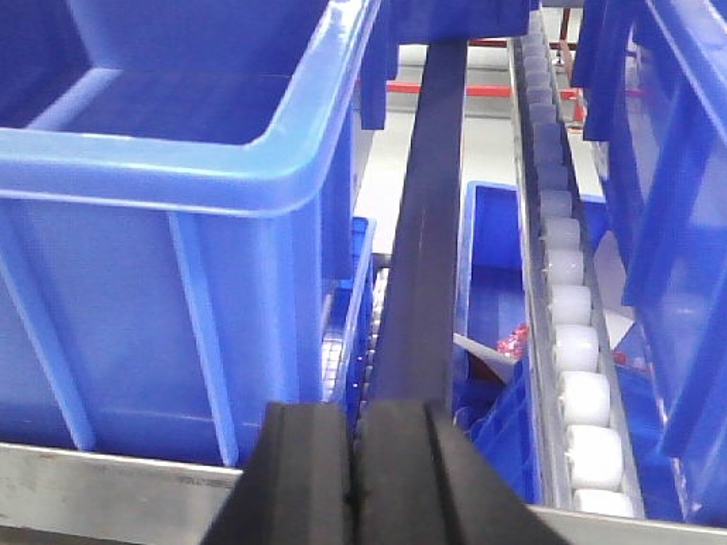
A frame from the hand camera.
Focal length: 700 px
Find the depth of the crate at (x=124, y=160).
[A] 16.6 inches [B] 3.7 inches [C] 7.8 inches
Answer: [C]
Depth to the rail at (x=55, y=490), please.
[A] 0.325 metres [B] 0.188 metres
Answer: [A]
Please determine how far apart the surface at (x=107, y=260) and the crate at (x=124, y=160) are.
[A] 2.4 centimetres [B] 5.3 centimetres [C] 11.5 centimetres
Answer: [B]
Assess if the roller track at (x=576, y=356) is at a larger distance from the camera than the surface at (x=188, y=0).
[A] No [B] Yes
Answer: [A]
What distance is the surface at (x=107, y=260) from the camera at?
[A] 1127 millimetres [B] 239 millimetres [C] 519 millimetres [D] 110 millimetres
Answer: [B]
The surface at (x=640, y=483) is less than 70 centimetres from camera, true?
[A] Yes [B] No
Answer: [A]
